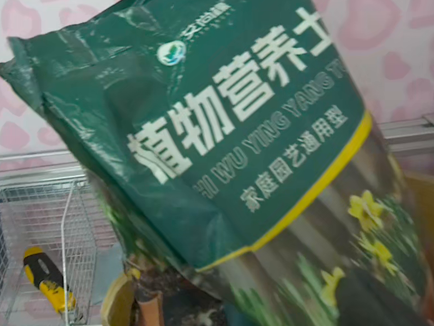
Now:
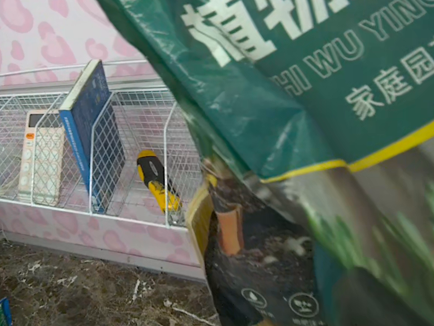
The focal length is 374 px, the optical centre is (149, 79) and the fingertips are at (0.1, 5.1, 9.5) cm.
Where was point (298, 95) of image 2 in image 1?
[211, 198]
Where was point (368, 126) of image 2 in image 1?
[256, 216]
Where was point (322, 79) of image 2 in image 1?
[224, 184]
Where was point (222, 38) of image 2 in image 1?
[157, 160]
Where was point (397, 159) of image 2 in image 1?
[277, 238]
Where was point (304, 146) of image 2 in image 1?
[223, 238]
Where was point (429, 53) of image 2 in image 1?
[284, 161]
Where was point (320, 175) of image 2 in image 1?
[236, 259]
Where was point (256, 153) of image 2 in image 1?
[192, 249]
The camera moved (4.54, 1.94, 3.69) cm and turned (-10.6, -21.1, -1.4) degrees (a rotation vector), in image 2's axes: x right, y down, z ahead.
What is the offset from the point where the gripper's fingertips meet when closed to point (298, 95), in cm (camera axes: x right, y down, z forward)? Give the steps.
Match in image 1: (211, 198)
Lens distortion: small
Without the rotation = (211, 198) rotated by (10.6, 21.1, 1.4) degrees = (360, 139)
Shift in x = 360 - 298 = 62 px
Pixels from centre = 360 - 149 = 211 px
Depth = (focal length × move right - pixels from centre × move ahead) / shift = (374 × 4.54 - 211 × 3.69) / 62 = (1697.96 - 778.59) / 62 = 919.37 / 62 = 14.8 cm
Right of the camera = (x - centre x) × depth / focal length = (298 - 149) × 14.8 / 374 = 5.9 cm
Down from the camera = (y - centre y) × depth / focal length = (95 - 79) × 14.8 / 374 = 0.6 cm
From the fingertips = (right, down, depth) - fingertips = (5.9, 0.6, 14.8) - (0.1, 5.1, 9.5) = (5.8, -4.5, 5.3) cm
Between the fingers? no
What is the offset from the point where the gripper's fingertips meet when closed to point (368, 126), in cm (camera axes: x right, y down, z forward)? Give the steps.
Match in image 1: (256, 216)
Lens distortion: small
Without the rotation = (256, 216) rotated by (10.6, 21.1, 1.4) degrees = (416, 164)
Shift in x = 416 - 368 = 48 px
Pixels from centre = 416 - 149 = 267 px
Depth = (focal length × move right - pixels from centre × move ahead) / shift = (374 × 4.54 - 267 × 3.69) / 48 = (1697.96 - 985.23) / 48 = 712.73 / 48 = 14.8 cm
Right of the camera ≈ 8.6 cm
Down from the camera ≈ 1.7 cm
From the fingertips = (right, down, depth) - fingertips = (8.6, 1.7, 14.8) - (0.1, 5.1, 9.5) = (8.5, -3.4, 5.3) cm
Between the fingers? no
